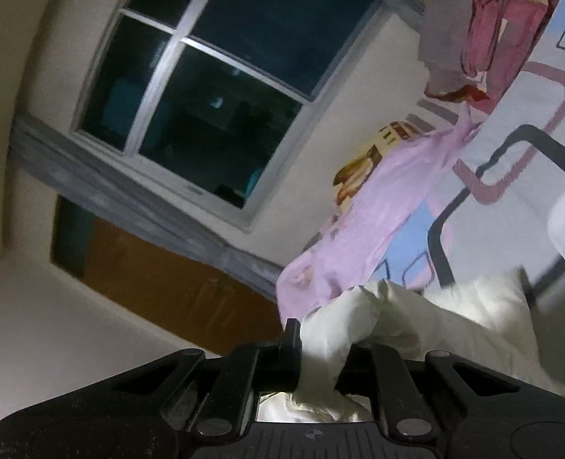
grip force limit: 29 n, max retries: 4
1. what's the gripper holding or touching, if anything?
it's holding a piece of off-white cloth.
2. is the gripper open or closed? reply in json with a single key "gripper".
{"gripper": "closed"}
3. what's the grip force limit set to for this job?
29 n
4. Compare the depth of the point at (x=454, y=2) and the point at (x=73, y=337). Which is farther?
the point at (x=73, y=337)
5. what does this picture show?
a tilted view of a room with a black gripper at the bottom pinching a whitish cloth, with a patterned bedsheet, some other fabrics and a window behind it.
